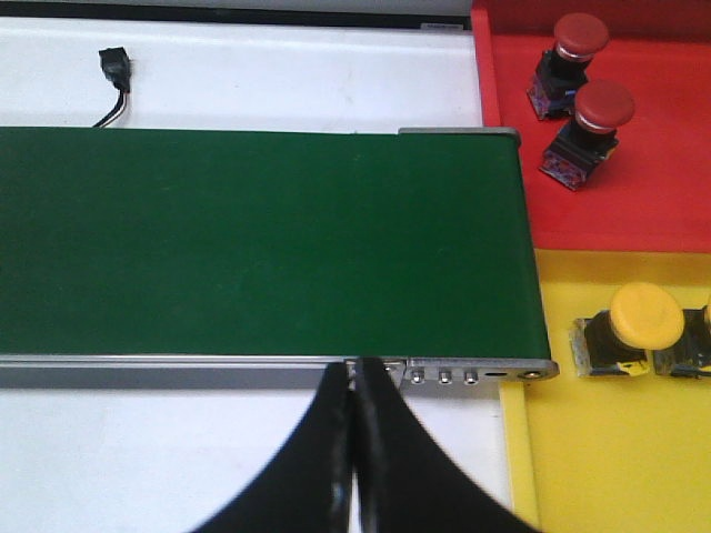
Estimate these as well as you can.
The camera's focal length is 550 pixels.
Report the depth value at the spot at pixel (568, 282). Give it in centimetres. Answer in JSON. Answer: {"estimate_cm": 38.4}
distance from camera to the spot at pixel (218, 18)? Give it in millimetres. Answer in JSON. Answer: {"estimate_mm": 498}
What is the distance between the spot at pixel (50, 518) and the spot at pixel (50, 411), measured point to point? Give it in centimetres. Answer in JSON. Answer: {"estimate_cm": 6.1}
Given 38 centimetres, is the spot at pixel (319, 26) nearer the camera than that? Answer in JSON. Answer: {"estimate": false}
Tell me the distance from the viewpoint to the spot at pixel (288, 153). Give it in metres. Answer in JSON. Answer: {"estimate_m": 0.346}
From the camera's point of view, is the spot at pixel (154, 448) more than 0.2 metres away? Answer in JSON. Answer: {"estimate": true}
